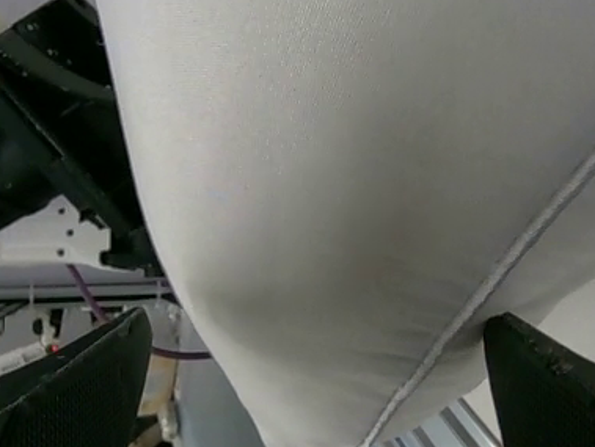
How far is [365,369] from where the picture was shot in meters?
0.146

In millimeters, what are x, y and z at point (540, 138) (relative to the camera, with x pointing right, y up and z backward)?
(43, 15, -105)

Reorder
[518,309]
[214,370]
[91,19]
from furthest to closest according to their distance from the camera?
[214,370]
[91,19]
[518,309]

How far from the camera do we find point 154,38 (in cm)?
11.3

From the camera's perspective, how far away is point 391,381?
0.482 ft

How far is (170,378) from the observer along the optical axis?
3.324 feet

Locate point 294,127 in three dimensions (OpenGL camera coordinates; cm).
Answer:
(0.0, 1.8, -11.4)

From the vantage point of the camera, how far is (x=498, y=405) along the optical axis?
13.5 cm

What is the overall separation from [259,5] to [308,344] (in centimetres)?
7.7

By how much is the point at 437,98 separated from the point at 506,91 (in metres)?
0.012

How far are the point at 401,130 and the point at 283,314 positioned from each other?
0.171 ft

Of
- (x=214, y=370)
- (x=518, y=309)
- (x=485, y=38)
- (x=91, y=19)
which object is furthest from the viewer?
(x=214, y=370)

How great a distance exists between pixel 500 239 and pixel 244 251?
0.174 feet

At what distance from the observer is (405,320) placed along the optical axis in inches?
5.31

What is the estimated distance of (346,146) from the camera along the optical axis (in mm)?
114

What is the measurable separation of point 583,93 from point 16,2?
75.5cm

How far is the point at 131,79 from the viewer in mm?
122

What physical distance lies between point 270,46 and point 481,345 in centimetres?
8.7

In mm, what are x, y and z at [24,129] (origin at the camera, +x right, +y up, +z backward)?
(-116, 40, -268)

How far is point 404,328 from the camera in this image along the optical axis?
0.447 ft

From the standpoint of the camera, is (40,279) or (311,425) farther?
(40,279)

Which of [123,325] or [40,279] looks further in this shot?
[40,279]
